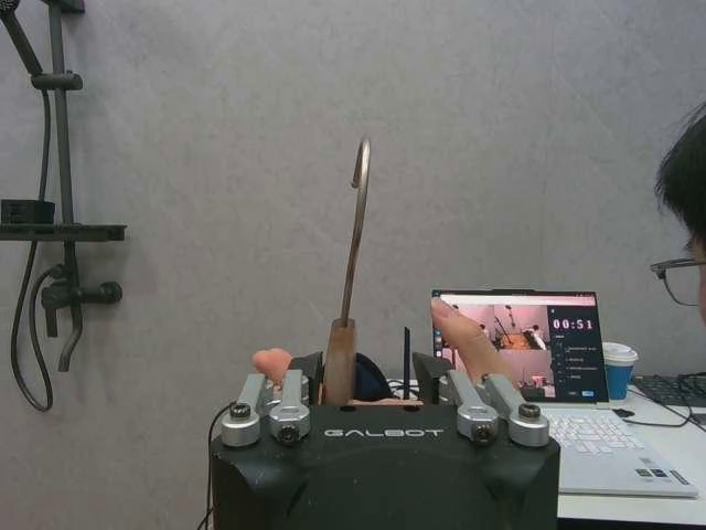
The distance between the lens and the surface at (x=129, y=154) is 44 inches.
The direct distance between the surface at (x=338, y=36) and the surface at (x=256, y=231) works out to 20 inches.
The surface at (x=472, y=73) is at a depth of 41 inches.
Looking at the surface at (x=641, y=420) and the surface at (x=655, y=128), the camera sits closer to the surface at (x=641, y=420).
